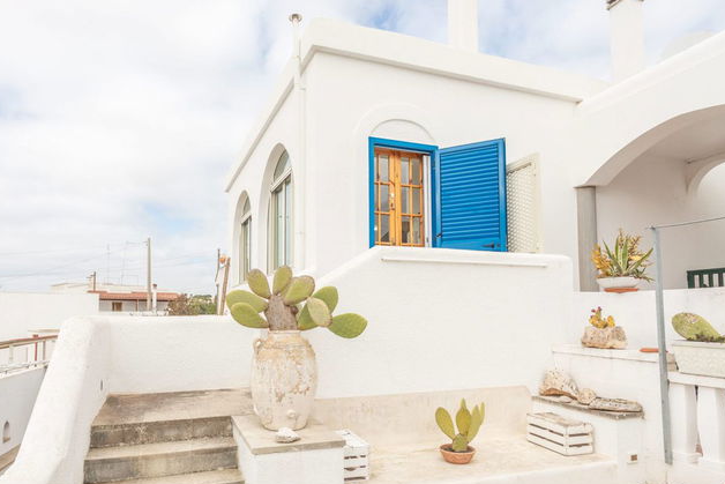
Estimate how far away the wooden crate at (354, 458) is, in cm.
380.9
